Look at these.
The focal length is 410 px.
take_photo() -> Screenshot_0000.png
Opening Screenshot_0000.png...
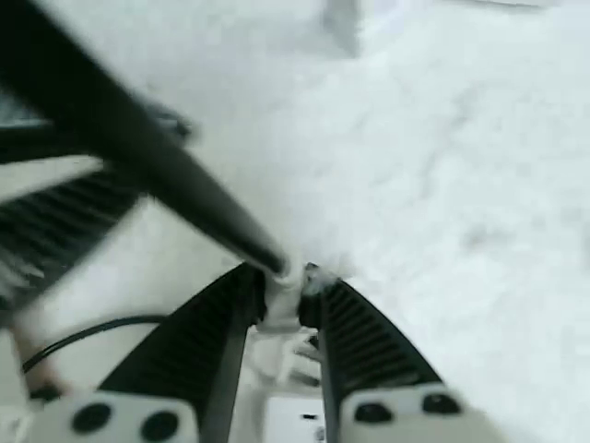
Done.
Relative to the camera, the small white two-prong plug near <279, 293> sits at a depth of 124 mm.
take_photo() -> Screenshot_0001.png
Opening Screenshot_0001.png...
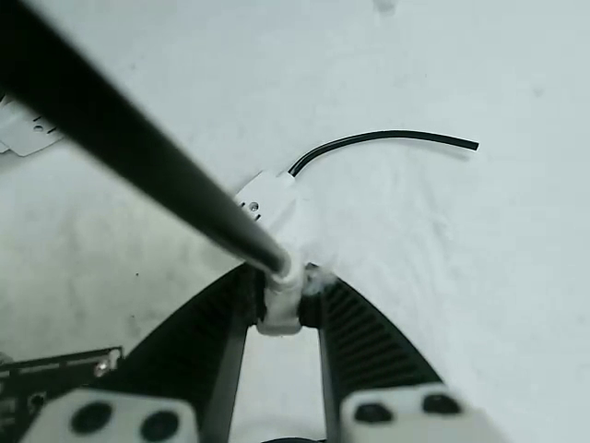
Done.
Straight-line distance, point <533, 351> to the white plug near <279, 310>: 167 mm.
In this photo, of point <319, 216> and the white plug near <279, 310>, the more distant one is point <319, 216>.
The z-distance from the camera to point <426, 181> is 262 mm.
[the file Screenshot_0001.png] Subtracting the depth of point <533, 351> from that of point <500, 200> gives 35 mm.
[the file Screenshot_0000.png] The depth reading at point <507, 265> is 198 mm.
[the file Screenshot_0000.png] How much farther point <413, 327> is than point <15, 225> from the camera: 112 mm.
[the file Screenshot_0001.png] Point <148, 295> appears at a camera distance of 244 mm.
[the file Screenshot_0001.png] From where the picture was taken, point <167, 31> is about 324 mm away.
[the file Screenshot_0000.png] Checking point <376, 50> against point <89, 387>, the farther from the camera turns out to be point <376, 50>.
